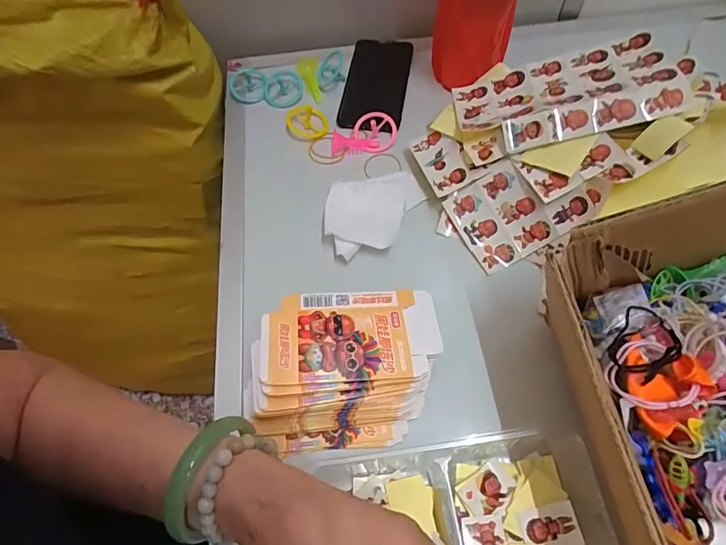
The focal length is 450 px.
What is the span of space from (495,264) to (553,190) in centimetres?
8.8

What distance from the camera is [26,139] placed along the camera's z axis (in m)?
0.50

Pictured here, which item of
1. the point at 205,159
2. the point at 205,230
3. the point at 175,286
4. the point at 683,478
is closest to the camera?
the point at 683,478

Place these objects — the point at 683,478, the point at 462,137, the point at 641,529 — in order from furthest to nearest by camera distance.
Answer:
the point at 462,137 → the point at 683,478 → the point at 641,529

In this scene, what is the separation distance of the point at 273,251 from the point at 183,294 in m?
0.25

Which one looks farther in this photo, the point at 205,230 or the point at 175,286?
the point at 175,286

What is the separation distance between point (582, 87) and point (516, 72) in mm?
71

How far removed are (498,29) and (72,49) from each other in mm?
426

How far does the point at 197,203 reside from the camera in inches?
24.27

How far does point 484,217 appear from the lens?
46.0cm

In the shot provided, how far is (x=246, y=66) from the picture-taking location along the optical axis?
23.96 inches

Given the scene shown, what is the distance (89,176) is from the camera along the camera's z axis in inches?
22.37

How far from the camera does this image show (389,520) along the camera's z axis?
0.24 m

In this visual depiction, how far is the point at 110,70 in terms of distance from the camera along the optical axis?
17.52 inches

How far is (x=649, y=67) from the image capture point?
1.377 ft

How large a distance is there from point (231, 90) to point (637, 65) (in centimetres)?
45.5

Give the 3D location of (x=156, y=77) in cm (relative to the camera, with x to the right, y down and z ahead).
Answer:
(-21.5, -20.3, 47.0)

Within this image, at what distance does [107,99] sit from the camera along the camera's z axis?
46.1cm

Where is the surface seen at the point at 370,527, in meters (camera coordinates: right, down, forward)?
(0.004, 0.134, 0.237)

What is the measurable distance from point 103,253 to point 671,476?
28.94 inches

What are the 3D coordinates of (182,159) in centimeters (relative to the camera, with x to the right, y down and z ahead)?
(-22.5, -14.1, 56.1)

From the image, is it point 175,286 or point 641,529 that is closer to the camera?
point 641,529
